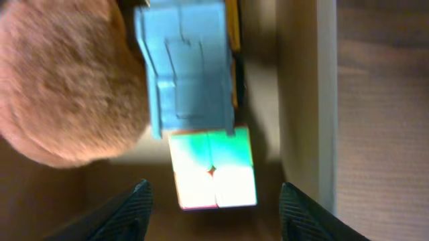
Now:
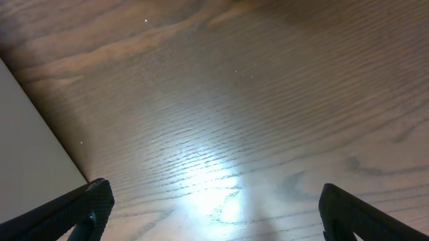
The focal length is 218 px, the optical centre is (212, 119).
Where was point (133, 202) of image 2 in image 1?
out of view
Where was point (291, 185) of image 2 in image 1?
out of view
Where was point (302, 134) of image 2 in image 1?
out of view
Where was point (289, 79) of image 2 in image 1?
out of view
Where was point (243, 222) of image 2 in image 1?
out of view
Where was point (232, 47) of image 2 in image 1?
out of view
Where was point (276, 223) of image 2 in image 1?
out of view
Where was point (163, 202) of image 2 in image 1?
out of view
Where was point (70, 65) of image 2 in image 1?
[355, 53]
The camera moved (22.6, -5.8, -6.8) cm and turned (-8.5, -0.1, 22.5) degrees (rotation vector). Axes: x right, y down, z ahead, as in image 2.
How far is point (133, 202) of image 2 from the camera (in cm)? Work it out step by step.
In image 1: out of view, so can't triangulate
Depth by eye ≈ 26.5 cm
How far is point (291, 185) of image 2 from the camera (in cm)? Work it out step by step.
In image 1: out of view, so can't triangulate
Depth by eye ≈ 24.8 cm
